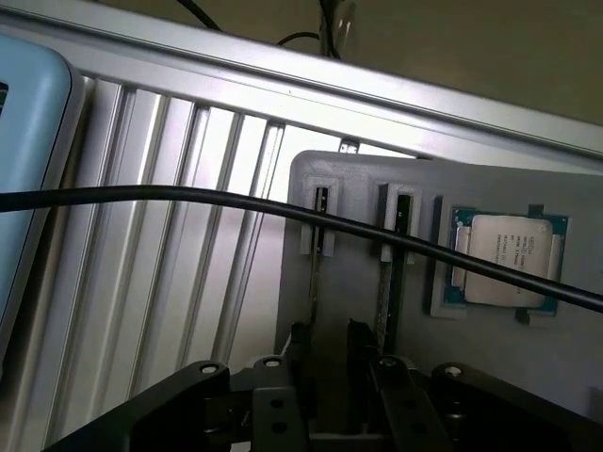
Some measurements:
Input: Guess how far the grey holder at [358, 188] is from the lens.
Output: 18.6 centimeters
Input: Guess how far point [170, 123] is from the lens.
Output: 19.5 centimeters
Input: Guess how far point [68, 120] is from the lens.
Output: 16.7 centimeters
Input: Guess how far point [21, 56] is from the lens.
Output: 15.7 centimeters
Input: Guess how far point [463, 350] is from the lens.
Output: 18.7 centimeters
